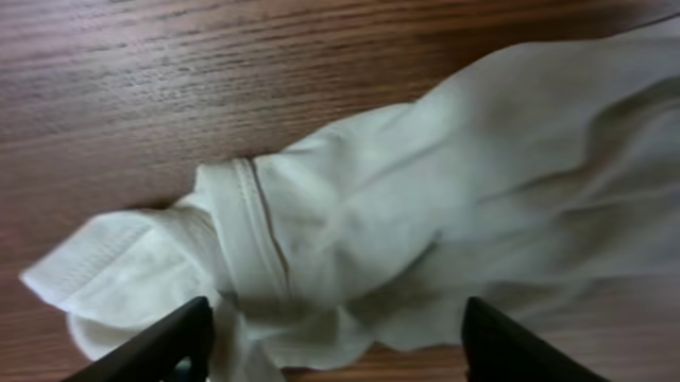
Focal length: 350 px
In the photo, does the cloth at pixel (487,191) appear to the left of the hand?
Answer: nope
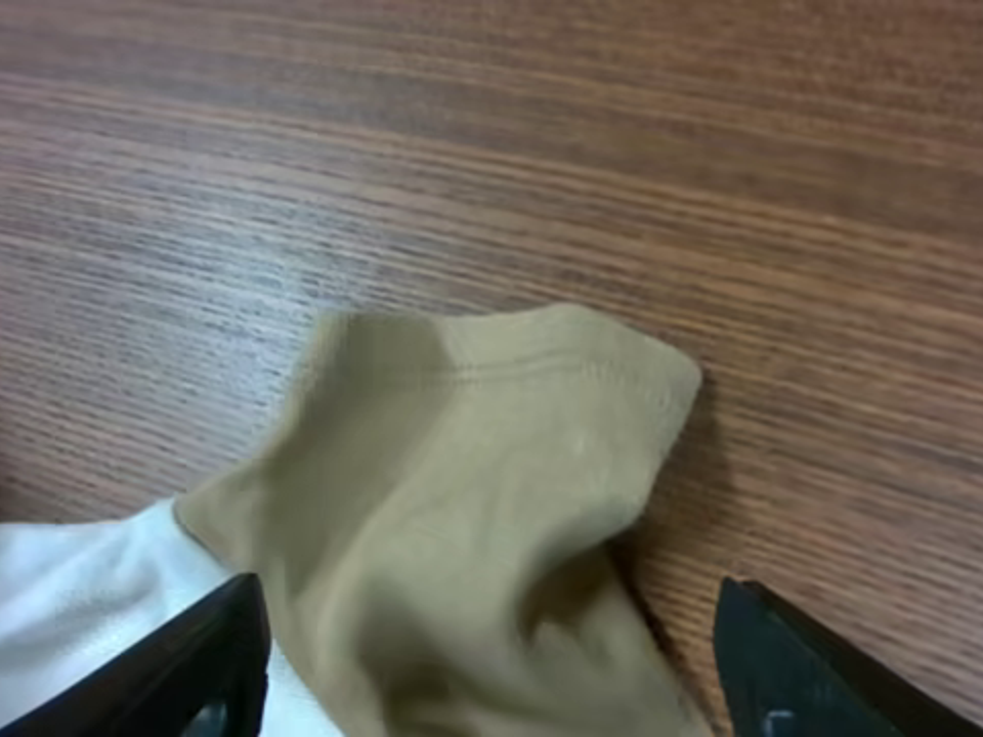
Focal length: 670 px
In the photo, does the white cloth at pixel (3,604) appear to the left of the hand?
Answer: yep
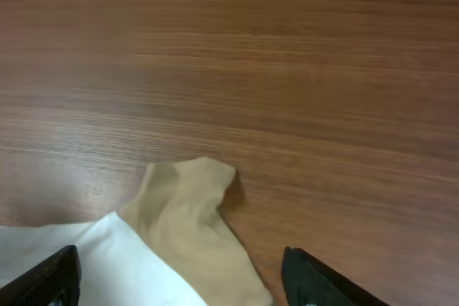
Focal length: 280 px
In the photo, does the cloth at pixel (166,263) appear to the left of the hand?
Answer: yep
